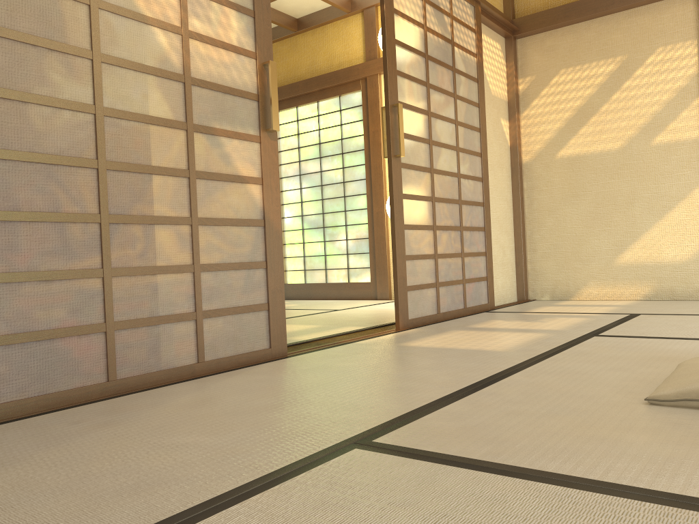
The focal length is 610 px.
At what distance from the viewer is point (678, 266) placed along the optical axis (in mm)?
4482

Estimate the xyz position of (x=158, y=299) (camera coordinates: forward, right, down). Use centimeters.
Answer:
(218, -69, 14)

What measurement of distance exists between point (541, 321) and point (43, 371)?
2.62m

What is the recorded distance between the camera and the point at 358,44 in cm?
612

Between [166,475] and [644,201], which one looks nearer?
[166,475]

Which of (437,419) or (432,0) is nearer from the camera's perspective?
(437,419)

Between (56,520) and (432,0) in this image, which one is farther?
(432,0)

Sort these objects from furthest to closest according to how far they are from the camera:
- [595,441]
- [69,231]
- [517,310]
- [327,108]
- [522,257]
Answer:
[327,108] → [522,257] → [517,310] → [69,231] → [595,441]

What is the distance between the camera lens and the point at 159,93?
2.21 meters

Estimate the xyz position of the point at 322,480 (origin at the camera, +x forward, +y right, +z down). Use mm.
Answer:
(1129, -50, 408)

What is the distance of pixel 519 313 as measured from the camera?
4.01 meters

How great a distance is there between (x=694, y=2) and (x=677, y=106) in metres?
0.74

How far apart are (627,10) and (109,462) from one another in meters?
4.87

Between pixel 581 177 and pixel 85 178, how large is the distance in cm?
401

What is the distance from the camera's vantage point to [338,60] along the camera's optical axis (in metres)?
6.28

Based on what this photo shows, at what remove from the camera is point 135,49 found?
2.14m

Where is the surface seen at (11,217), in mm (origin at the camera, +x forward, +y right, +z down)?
(1778, -994, -129)

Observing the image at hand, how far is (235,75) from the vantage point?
2517mm

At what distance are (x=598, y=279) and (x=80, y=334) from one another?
4.06 metres

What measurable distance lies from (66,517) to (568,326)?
2.75 m

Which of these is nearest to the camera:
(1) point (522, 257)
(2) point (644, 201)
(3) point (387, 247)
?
(2) point (644, 201)

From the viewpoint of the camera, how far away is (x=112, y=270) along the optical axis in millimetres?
2034

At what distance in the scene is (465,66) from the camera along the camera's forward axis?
14.0 feet
